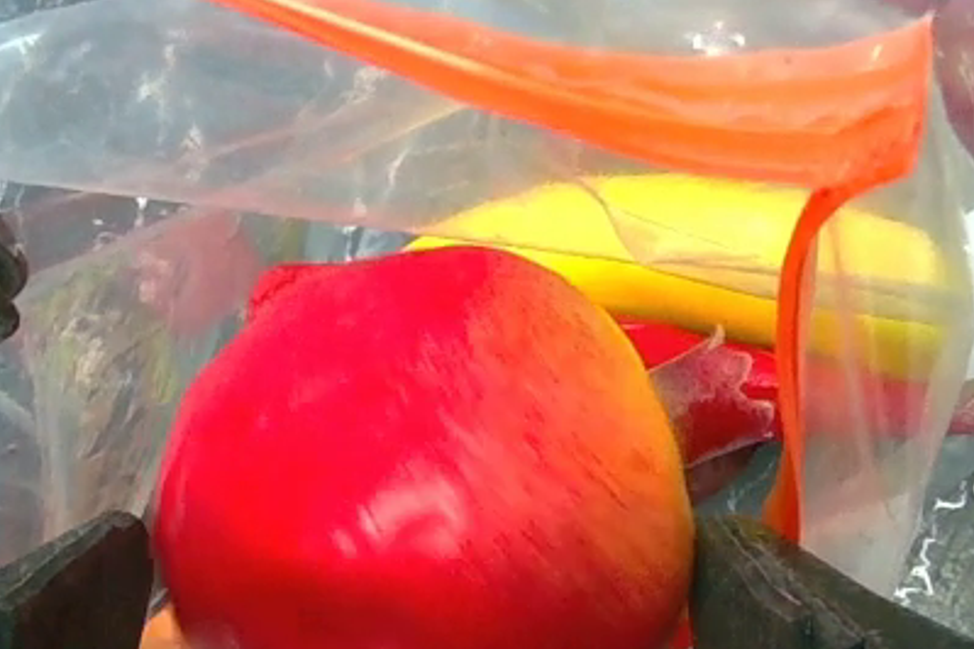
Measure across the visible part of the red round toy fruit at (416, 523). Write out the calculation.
Actual size ≈ 6.7 cm
Opposite edges: (159, 560), (683, 486)
Apparent size = √((683 - 159)² + (560 - 486)²) = 529 px
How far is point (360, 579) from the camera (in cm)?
11.9
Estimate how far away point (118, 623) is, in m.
0.137
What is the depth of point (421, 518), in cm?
11.9
